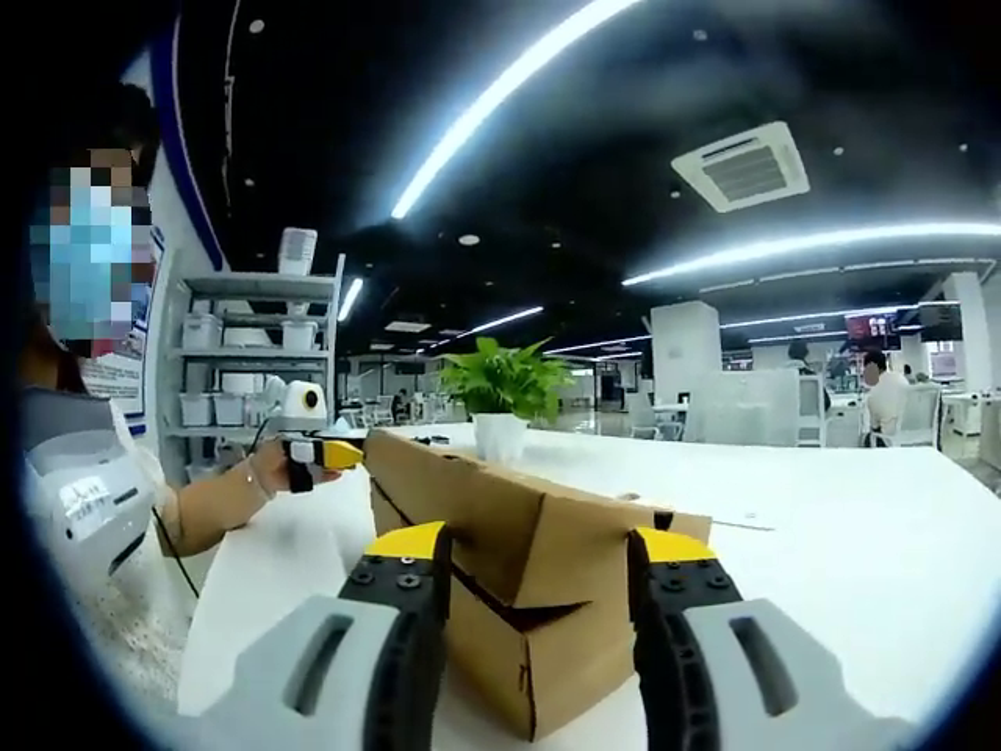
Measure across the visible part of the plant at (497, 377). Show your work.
Physical size ~ 37.1 cm
Edges: (441, 376), (571, 380)
Size in the image = sqrt((571 - 441)**2 + (380 - 376)**2) = 130 px
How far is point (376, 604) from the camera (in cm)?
5.4
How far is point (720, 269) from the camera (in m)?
3.789
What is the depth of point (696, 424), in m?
1.114
